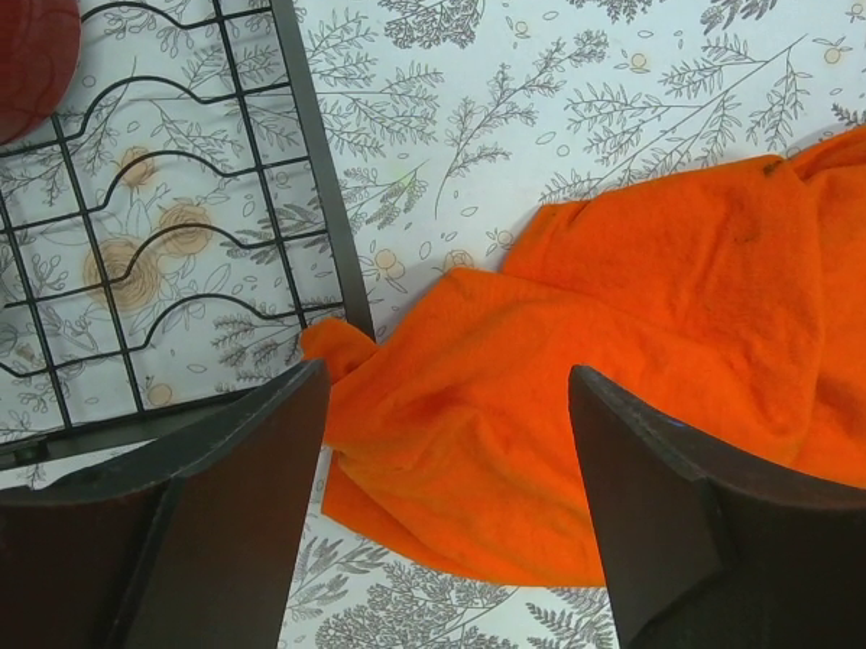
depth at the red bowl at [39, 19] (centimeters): 25
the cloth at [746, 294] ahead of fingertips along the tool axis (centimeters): 10
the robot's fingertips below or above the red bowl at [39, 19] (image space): below
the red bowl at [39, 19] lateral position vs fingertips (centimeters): left: 18
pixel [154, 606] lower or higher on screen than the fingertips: lower
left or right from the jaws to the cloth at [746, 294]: right
